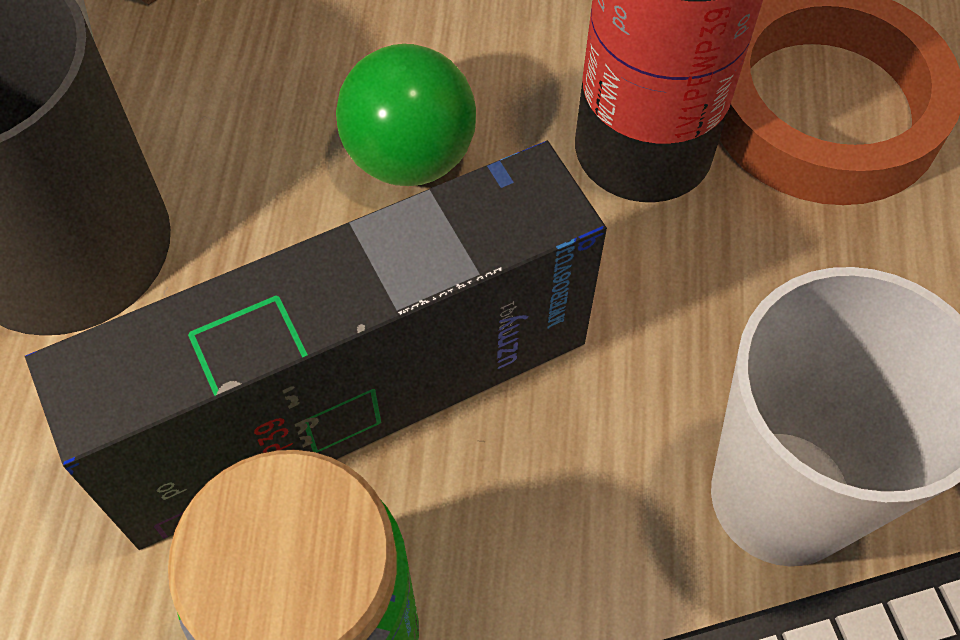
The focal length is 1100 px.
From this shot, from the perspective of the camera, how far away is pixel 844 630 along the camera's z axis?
0.361 m

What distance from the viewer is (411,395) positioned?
15.44 inches

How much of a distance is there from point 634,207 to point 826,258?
0.264 feet

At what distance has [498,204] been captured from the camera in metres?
0.361

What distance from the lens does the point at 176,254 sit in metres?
0.450

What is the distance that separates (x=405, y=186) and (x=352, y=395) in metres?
0.127

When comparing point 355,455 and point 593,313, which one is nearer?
point 355,455

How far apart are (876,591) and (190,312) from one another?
243 mm

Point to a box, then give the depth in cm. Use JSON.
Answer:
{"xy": [326, 339], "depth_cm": 33.7}

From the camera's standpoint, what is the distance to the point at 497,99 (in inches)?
19.25

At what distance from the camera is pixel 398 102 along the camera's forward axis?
0.420 m

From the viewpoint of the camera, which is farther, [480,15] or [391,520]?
[480,15]

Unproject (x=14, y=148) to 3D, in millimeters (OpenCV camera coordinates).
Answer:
(-144, -53, 341)

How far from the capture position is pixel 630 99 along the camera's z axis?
41.1cm

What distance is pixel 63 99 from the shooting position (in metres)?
0.346

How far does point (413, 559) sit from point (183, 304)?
12.2 centimetres

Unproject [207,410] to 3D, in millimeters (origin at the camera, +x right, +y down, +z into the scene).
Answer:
(-82, 27, 331)

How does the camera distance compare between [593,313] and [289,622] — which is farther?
[593,313]
